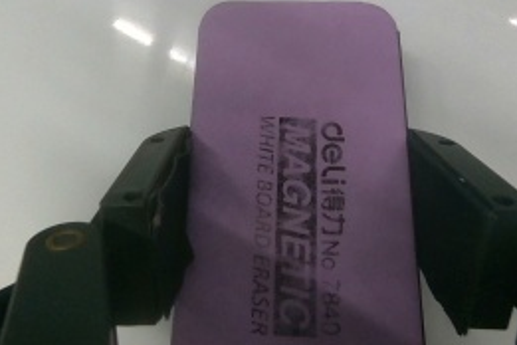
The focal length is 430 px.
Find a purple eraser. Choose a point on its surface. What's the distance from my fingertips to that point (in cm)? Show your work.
Where the fingertips would meet: pixel (286, 165), depth ≈ 11.2 cm
Purple eraser: pixel (298, 304), depth ≈ 8.0 cm
Forward = object depth − fingertip depth = 8.0 − 11.2 = -3.2 cm
Right of the fingertips ≈ 0.0 cm
Down from the fingertips ≈ 2.4 cm
Distance = √(forward² + right² + down²) = √((-3.2)² + 0.0² + 2.4²) = 4.0 cm
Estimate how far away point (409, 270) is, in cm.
8.1
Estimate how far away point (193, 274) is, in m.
0.083
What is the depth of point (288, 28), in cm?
9.7
